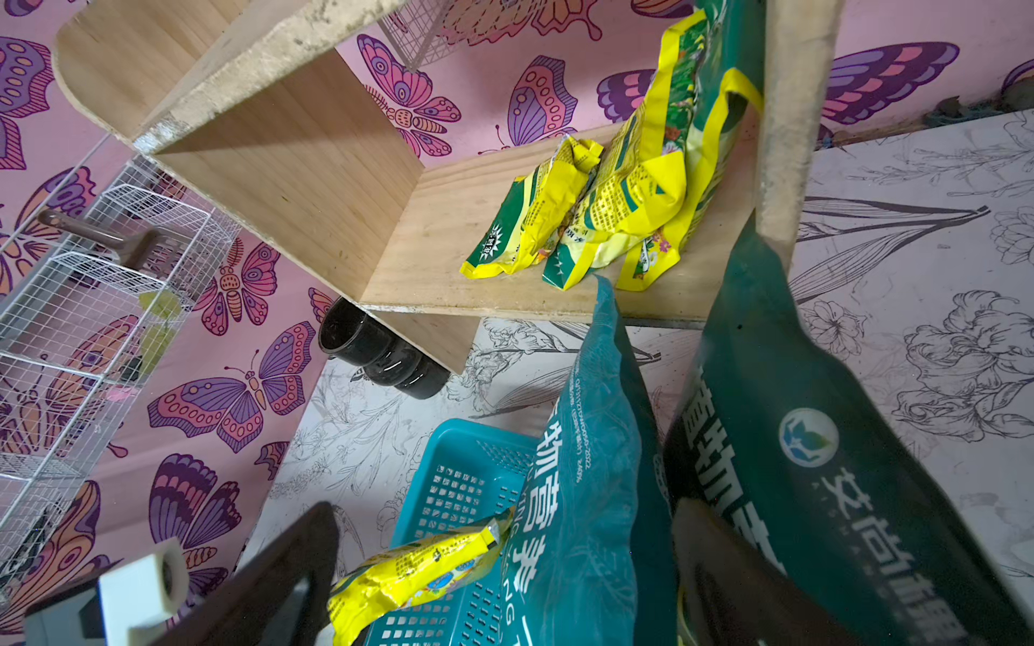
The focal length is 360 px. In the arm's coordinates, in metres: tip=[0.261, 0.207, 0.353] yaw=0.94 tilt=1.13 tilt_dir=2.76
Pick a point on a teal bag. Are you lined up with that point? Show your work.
Teal bag: pixel (587, 553)
Going straight down, the gripper lands at: (590, 546)
Error right in the image: about -0.002 m
Error up in the image: about -0.003 m
Image right, in the arm's axes = (cos(yaw), sin(yaw)) = (cos(0.94), sin(0.94)) = (0.590, 0.808)
Image up, in the arm's axes = (-sin(yaw), cos(yaw)) = (-0.808, 0.590)
Move = error right * image right + error up * image up = -0.002 * (0.590, 0.808) + (-0.003) * (-0.808, 0.590) = (0.001, -0.003) m
New position = tip + move = (0.261, 0.207) + (0.001, -0.003) = (0.262, 0.204) m
Length of the move = sqrt(0.001^2 + (-0.003)^2) = 0.003 m
Lined up (within 0.02 m)? 0.003 < 0.02, so yes
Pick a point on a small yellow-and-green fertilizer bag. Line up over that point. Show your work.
Small yellow-and-green fertilizer bag: pixel (633, 198)
Going straight down, the gripper lands at: (590, 546)
Error right in the image: about 0.048 m
Error up in the image: about 0.139 m
Image right, in the arm's axes = (cos(yaw), sin(yaw)) = (cos(0.94), sin(0.94)) = (0.590, 0.808)
Image up, in the arm's axes = (-sin(yaw), cos(yaw)) = (-0.808, 0.590)
Move = error right * image right + error up * image up = 0.048 * (0.590, 0.808) + 0.139 * (-0.808, 0.590) = (-0.084, 0.121) m
New position = tip + move = (0.261, 0.207) + (-0.084, 0.121) = (0.177, 0.328) m
Length of the move = sqrt((-0.084)^2 + 0.121^2) = 0.147 m
Lined up before the move (within 0.02 m)? 0.147 >= 0.02, so no
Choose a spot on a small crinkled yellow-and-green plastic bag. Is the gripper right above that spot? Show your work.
Small crinkled yellow-and-green plastic bag: pixel (522, 236)
Going straight down, the gripper lands at: (590, 546)
Error right in the image: about -0.028 m
Error up in the image: about 0.178 m
Image right, in the arm's axes = (cos(yaw), sin(yaw)) = (cos(0.94), sin(0.94)) = (0.590, 0.808)
Image up, in the arm's axes = (-sin(yaw), cos(yaw)) = (-0.808, 0.590)
Move = error right * image right + error up * image up = -0.028 * (0.590, 0.808) + 0.178 * (-0.808, 0.590) = (-0.160, 0.082) m
New position = tip + move = (0.261, 0.207) + (-0.160, 0.082) = (0.101, 0.289) m
Length of the move = sqrt((-0.160)^2 + 0.082^2) = 0.180 m
Lined up (within 0.02 m)? 0.180 >= 0.02, so no
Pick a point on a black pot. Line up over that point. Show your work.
Black pot: pixel (357, 339)
Going straight down, the gripper lands at: (590, 546)
Error right in the image: about -0.300 m
Error up in the image: about 0.221 m
Image right, in the arm's axes = (cos(yaw), sin(yaw)) = (cos(0.94), sin(0.94)) = (0.590, 0.808)
Image up, in the arm's axes = (-sin(yaw), cos(yaw)) = (-0.808, 0.590)
Move = error right * image right + error up * image up = -0.300 * (0.590, 0.808) + 0.221 * (-0.808, 0.590) = (-0.356, -0.112) m
New position = tip + move = (0.261, 0.207) + (-0.356, -0.112) = (-0.095, 0.095) m
Length of the move = sqrt((-0.356)^2 + (-0.112)^2) = 0.373 m
Lined up before the move (within 0.02 m)? 0.373 >= 0.02, so no
